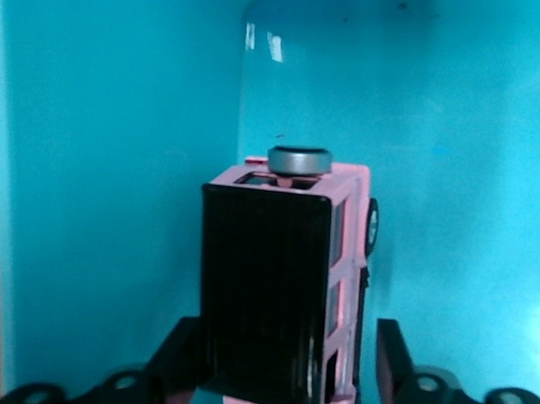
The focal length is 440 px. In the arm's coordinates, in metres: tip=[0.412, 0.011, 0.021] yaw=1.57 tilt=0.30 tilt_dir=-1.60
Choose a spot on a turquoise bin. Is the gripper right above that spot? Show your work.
Turquoise bin: pixel (483, 51)
Where the gripper would land: (291, 339)
Offset right in the image: about 0.067 m
Offset up in the image: about 0.106 m
Image right, in the arm's axes = (cos(yaw), sin(yaw)) = (cos(1.57), sin(1.57)) = (0.001, 1.000)
Image up, in the arm's axes = (-sin(yaw), cos(yaw)) = (-1.000, 0.001)
Move = offset right * image right + offset up * image up = 0.067 * (0.001, 1.000) + 0.106 * (-1.000, 0.001) = (-0.106, 0.067) m
New position = tip + move = (0.412, 0.011) + (-0.106, 0.067) = (0.306, 0.078) m
Distance to move = sqrt((-0.106)^2 + 0.067^2) = 0.125 m
Lined up (within 0.02 m)? 0.125 >= 0.02, so no
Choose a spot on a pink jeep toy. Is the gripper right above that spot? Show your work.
Pink jeep toy: pixel (290, 219)
Where the gripper would land: (291, 339)
Offset right in the image: about 0.015 m
Offset up in the image: about 0.054 m
Image right, in the arm's axes = (cos(yaw), sin(yaw)) = (cos(1.57), sin(1.57)) = (0.001, 1.000)
Image up, in the arm's axes = (-sin(yaw), cos(yaw)) = (-1.000, 0.001)
Move = offset right * image right + offset up * image up = 0.015 * (0.001, 1.000) + 0.054 * (-1.000, 0.001) = (-0.054, 0.015) m
New position = tip + move = (0.412, 0.011) + (-0.054, 0.015) = (0.358, 0.026) m
Distance to move = sqrt((-0.054)^2 + 0.015^2) = 0.056 m
Lined up (within 0.02 m)? 0.056 >= 0.02, so no
